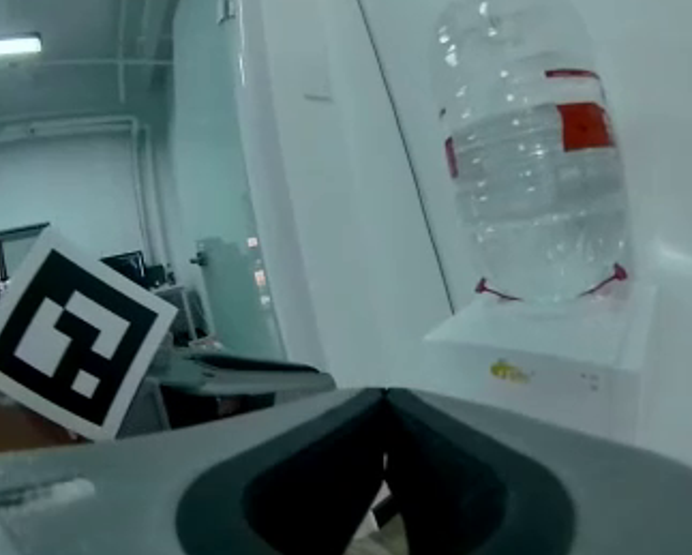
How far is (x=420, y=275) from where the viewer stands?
2.697ft

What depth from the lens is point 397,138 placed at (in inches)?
29.85

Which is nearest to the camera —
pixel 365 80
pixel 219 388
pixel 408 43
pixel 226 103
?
pixel 219 388

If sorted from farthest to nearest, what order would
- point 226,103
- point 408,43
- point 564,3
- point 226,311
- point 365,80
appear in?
point 226,311 > point 226,103 > point 365,80 > point 408,43 > point 564,3

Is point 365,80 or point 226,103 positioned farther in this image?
point 226,103

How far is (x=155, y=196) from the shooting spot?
3.772 m

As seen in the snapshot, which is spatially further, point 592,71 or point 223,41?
point 223,41

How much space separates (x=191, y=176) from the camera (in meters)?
1.423

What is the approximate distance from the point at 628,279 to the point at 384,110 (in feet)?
2.240

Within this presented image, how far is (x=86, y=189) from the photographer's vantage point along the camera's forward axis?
337.3cm

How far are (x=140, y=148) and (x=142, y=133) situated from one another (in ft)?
0.648

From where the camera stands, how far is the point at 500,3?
295mm

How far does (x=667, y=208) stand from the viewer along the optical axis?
1.183ft

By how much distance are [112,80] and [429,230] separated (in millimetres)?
4104

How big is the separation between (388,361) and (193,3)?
1657 mm

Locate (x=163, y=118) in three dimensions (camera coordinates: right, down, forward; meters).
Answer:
(-2.434, -1.970, 3.668)

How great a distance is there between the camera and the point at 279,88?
32.31 inches

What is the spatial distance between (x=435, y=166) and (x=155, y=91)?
442.5cm

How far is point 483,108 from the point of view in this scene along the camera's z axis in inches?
13.71

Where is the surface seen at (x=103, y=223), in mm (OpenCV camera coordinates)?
(-2975, -556, 3511)

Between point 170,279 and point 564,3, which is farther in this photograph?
point 170,279

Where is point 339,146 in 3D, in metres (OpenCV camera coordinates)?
(-0.025, -0.392, 0.922)

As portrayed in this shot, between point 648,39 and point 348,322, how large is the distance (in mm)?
957
